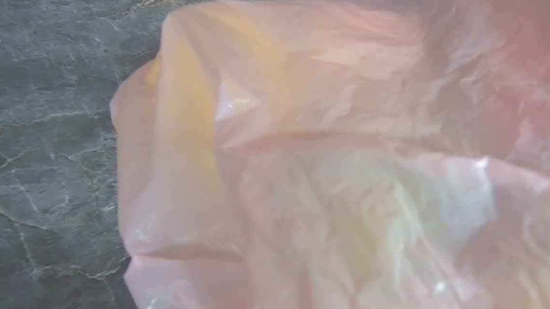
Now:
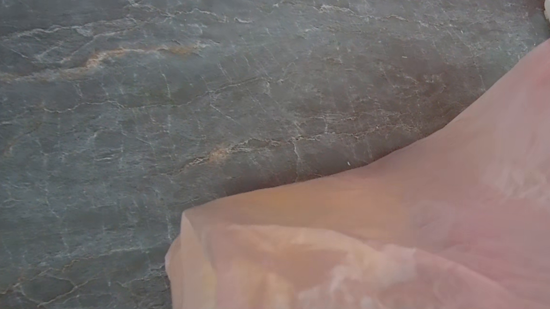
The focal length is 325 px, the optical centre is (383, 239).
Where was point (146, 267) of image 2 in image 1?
[97, 135]
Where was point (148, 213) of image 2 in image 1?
[91, 69]
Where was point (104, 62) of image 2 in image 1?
out of view
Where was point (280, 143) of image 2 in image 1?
out of view
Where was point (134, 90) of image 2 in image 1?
out of view
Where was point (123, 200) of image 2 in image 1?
[55, 51]
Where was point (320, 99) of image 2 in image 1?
out of view
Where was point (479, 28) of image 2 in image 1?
out of view
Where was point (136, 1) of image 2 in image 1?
out of view
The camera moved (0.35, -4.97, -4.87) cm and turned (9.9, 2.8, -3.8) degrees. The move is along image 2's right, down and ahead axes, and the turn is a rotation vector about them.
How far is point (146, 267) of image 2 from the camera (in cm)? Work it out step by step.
Same point in image 1: (97, 135)
Lens distortion: small, but non-square pixels can throw off triangulation
Depth by eye ≈ 22.0 cm
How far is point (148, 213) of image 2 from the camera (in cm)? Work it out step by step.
Same point in image 1: (91, 69)
Lens distortion: small, but non-square pixels can throw off triangulation
Depth by eye ≈ 23.1 cm
